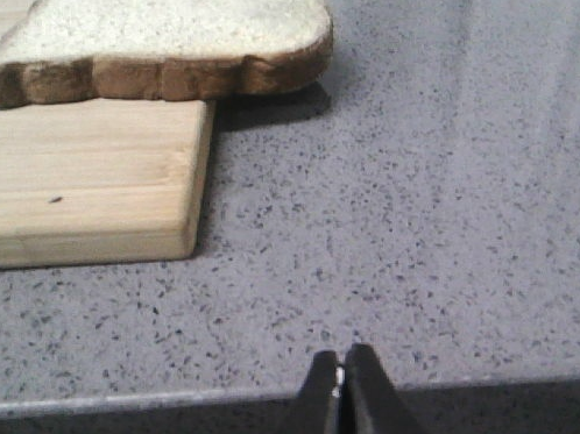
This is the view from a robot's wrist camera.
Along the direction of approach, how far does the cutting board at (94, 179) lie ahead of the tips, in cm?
9.0 centimetres.

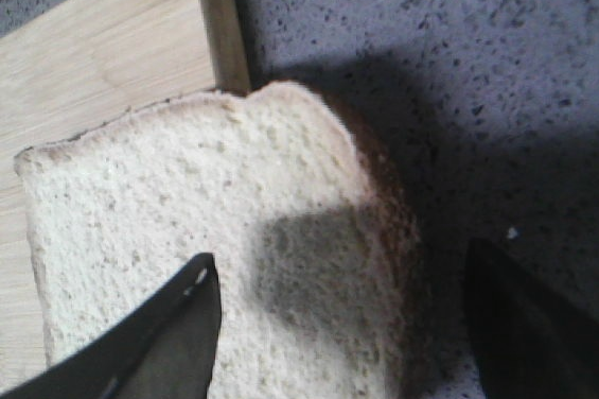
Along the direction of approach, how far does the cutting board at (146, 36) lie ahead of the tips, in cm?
8.7 centimetres.

